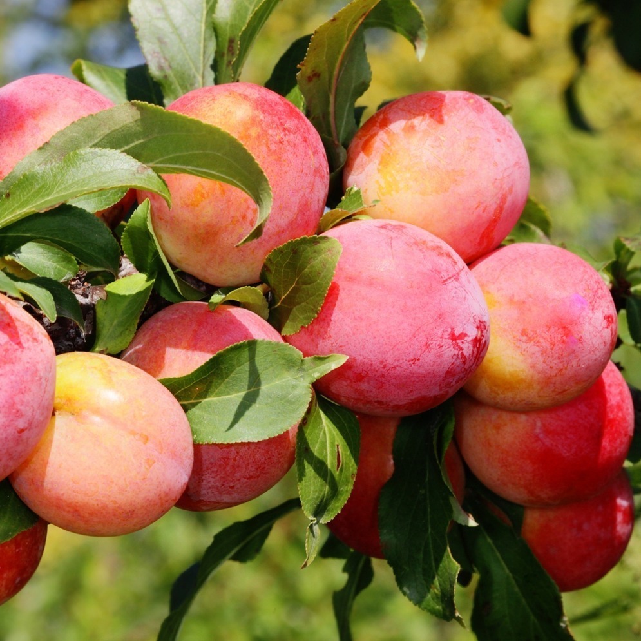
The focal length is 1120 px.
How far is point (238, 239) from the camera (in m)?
0.245
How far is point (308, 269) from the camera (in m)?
0.244
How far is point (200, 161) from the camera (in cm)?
22.4
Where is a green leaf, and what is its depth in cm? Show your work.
Pixel: (420, 513)
Endpoints: (417, 415), (426, 610)
Size in pixels = √((426 − 417)² + (610 − 415)²) = 195 px
Physical size ≈ 4.8 cm
Depth = focal length × physical size ÷ size in pixels = 1120 × 4.8 ÷ 195 = 27.6 cm
